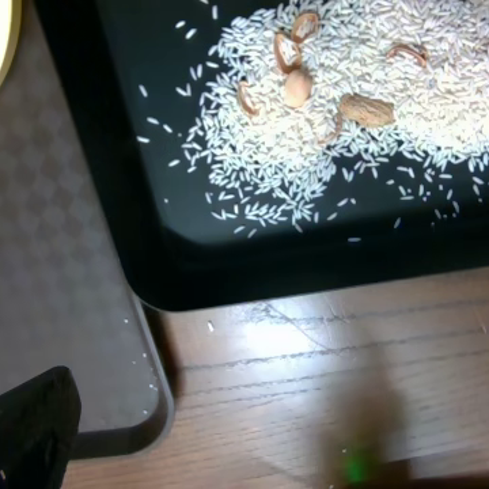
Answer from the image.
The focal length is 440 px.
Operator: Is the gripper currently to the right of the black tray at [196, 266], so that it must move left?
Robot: Yes
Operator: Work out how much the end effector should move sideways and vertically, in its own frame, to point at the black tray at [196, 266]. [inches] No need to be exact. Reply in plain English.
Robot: It's 2 inches left and 2 inches down.
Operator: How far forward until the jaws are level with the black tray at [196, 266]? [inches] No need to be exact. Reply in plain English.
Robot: Approx. 6 inches.
